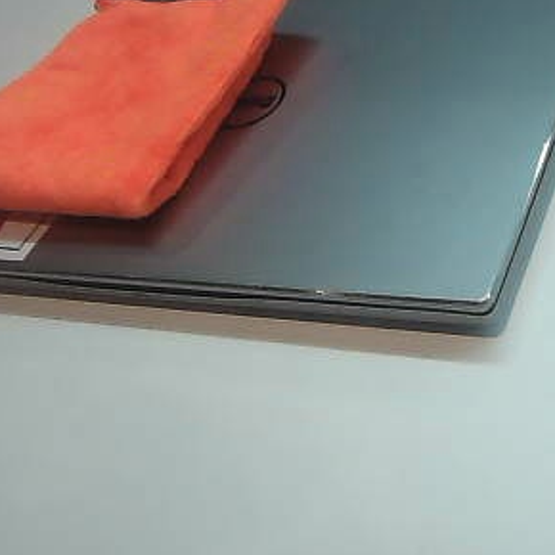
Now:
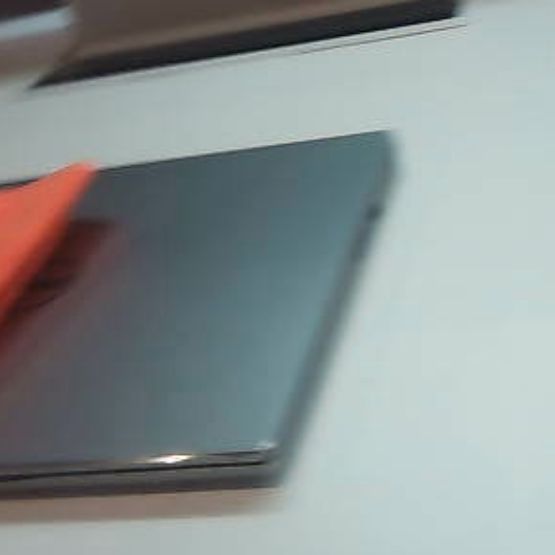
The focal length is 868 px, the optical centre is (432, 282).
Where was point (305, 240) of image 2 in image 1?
[522, 71]
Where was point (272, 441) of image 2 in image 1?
[489, 291]
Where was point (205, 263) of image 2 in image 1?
[415, 90]
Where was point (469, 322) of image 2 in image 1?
out of view
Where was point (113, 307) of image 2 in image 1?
[322, 131]
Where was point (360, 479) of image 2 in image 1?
out of view
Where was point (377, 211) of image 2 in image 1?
out of view
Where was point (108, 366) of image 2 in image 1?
[320, 193]
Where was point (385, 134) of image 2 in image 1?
out of view
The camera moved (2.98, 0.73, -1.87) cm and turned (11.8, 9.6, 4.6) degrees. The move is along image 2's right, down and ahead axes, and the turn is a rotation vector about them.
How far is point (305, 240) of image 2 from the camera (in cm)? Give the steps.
Match in image 1: (522, 71)
Lens distortion: small
Without the rotation = (522, 71) rotated by (-11.8, -9.6, -4.6) degrees = (366, 254)
Disparity in x = 366 - 305 = 61 px
Pixels from centre = 366 - 432 = -66 px
Depth = (focal length * move right - pixels from centre * move ahead) / disparity = (868 * 2.98 - (-66) * (-1.87)) / 61 = (2586.64 - 123.42) / 61 = 2463.22 / 61 = 40.4 cm
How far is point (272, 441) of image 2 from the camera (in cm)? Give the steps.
Match in image 1: (489, 291)
Lens distortion: small
Without the rotation = (489, 291) rotated by (-11.8, -9.6, -4.6) degrees = (350, 474)
Disparity in x = 350 - 272 = 78 px
Pixels from centre = 350 - 432 = -82 px
Depth = (focal length * move right - pixels from centre * move ahead) / disparity = (868 * 2.98 - (-82) * (-1.87)) / 78 = (2586.64 - 153.34) / 78 = 2433.3 / 78 = 31.2 cm
